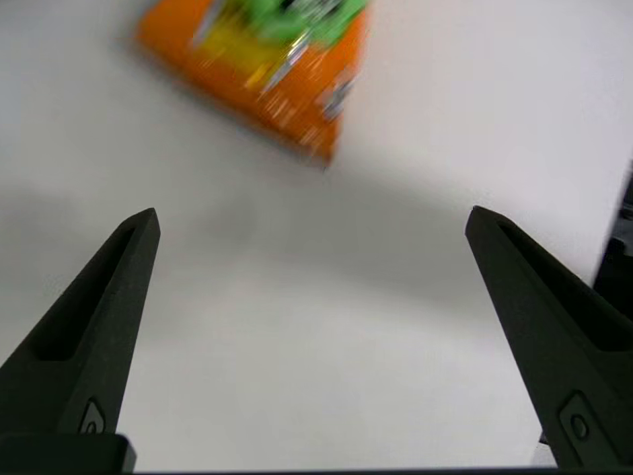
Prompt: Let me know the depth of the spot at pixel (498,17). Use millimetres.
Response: 252 mm

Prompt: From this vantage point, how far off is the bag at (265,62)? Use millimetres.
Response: 209 mm

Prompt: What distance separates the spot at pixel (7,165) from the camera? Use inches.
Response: 8.0 in

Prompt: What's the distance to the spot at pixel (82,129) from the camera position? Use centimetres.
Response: 21.0 cm

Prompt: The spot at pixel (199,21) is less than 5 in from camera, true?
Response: no

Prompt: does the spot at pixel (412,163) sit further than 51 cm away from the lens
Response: no

